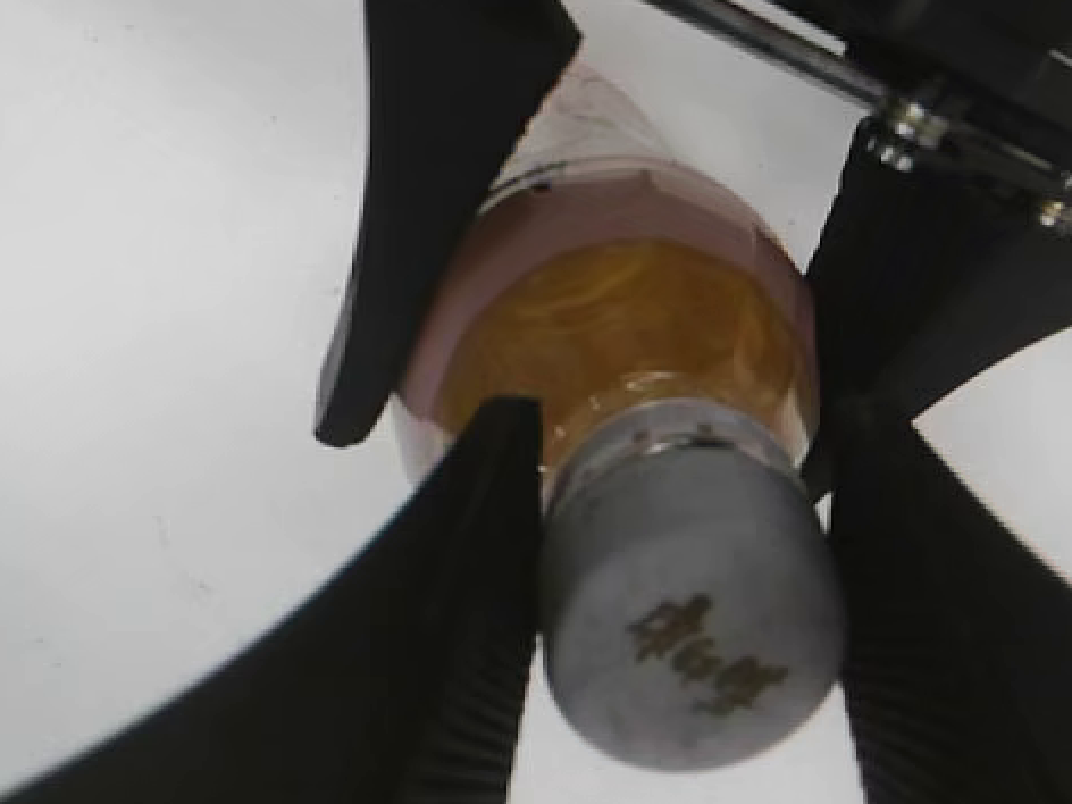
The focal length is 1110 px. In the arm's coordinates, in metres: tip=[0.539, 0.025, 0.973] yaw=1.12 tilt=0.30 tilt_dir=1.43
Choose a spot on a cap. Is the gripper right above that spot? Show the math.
Cap: at (693, 616)
Spot straight below the gripper: (691, 489)
Gap right in the image ≈ -0.006 m
Gap up in the image ≈ -0.001 m
Image right, in the arm's axes = (cos(yaw), sin(yaw)) = (cos(1.12), sin(1.12)) = (0.436, 0.900)
Image up, in the arm's axes = (-sin(yaw), cos(yaw)) = (-0.900, 0.436)
Move = gap right × image right + gap up × image up = -0.006 × (0.436, 0.900) + (-0.001) × (-0.900, 0.436) = (-0.002, -0.006) m
Target = tip + move = (0.539, 0.025) + (-0.002, -0.006) = (0.537, 0.019) m
Distance to move = √((-0.002)² + (-0.006)²) = 0.006 m
Lined up (within 0.02 m)? 0.006 < 0.02, so yes
